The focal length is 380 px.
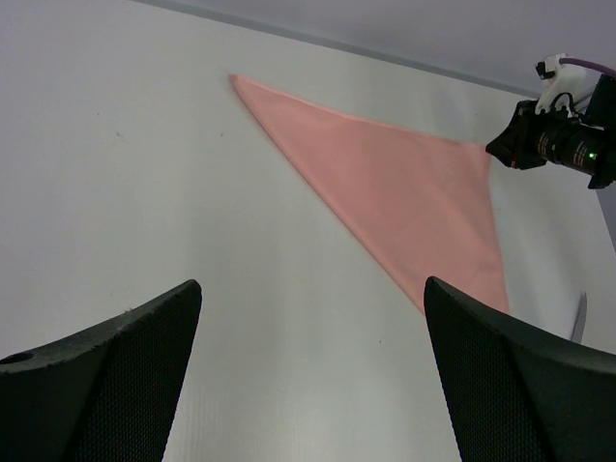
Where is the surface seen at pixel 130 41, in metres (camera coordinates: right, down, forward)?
(-0.254, -0.272, 0.541)

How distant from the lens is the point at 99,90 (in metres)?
0.502

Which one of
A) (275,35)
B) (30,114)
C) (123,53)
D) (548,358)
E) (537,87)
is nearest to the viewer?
(548,358)

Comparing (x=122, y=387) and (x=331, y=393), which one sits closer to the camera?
(x=122, y=387)

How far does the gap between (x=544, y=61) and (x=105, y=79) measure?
0.596 m

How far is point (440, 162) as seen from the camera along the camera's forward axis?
65.8 centimetres

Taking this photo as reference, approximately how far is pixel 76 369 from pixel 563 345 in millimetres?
101

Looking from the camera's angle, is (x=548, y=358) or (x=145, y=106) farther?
(x=145, y=106)

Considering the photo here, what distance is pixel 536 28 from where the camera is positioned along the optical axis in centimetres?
67.6

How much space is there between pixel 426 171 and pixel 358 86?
18.9 cm

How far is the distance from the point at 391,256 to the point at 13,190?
0.485 metres

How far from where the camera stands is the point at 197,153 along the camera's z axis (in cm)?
51.8

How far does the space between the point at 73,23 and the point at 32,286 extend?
0.366 m

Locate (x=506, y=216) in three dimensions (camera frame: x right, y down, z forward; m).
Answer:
(0.357, -0.027, 0.675)

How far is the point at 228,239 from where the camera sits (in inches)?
19.38

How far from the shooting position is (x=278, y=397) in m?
0.450

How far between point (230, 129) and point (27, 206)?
0.870 ft

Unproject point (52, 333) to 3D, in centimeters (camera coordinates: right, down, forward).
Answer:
(-26.9, 10.8, 39.8)

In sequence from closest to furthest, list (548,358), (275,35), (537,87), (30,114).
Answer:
1. (548,358)
2. (30,114)
3. (275,35)
4. (537,87)

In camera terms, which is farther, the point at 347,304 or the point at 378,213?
the point at 378,213

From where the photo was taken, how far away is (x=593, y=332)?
2.155 ft

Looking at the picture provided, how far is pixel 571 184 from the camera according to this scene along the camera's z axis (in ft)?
2.524

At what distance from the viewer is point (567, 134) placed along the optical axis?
0.487m
